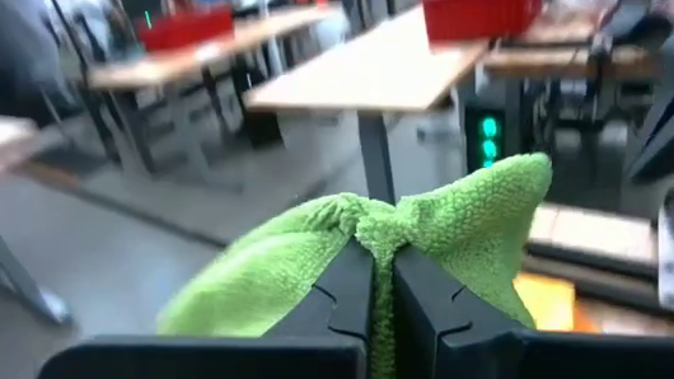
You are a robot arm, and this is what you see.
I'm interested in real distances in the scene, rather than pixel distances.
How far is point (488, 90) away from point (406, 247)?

2.179 m

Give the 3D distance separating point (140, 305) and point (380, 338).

2.249 m

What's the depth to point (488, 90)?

2.074 m

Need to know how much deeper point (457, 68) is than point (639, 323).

0.998 m

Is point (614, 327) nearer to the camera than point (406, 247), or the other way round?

point (406, 247)

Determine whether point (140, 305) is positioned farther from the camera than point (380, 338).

yep

